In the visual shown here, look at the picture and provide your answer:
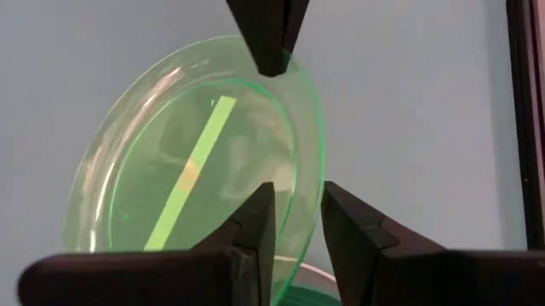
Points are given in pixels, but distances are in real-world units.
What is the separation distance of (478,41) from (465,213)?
187mm

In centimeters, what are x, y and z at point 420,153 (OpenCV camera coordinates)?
(14.5, 0.0, 26.7)

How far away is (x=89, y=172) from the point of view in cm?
20.6

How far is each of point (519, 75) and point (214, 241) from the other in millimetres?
379

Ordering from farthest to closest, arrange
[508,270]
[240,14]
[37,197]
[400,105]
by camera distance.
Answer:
[400,105] → [37,197] → [240,14] → [508,270]

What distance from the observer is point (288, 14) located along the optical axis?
0.120m

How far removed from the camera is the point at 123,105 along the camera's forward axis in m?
0.215

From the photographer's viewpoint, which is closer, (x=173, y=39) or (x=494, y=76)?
(x=173, y=39)

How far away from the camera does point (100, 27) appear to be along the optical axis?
220mm

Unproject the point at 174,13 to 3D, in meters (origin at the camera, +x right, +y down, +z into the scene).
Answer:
(-0.082, -0.119, 0.233)

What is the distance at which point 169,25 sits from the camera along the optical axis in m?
0.231

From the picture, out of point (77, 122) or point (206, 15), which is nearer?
point (77, 122)

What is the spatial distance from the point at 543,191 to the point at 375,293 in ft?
1.068

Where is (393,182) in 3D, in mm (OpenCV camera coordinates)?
(115, 27, 257)

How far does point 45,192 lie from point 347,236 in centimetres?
22.2

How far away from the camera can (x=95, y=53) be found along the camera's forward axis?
0.712 feet

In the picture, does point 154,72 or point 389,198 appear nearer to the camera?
point 154,72

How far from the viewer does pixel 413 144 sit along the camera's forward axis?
0.266 metres

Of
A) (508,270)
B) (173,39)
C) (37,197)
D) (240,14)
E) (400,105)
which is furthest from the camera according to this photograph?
(400,105)

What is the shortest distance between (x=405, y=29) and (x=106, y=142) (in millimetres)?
297

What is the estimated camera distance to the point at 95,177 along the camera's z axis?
0.675 feet

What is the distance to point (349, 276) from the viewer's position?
78 millimetres

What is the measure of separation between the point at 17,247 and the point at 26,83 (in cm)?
11.9
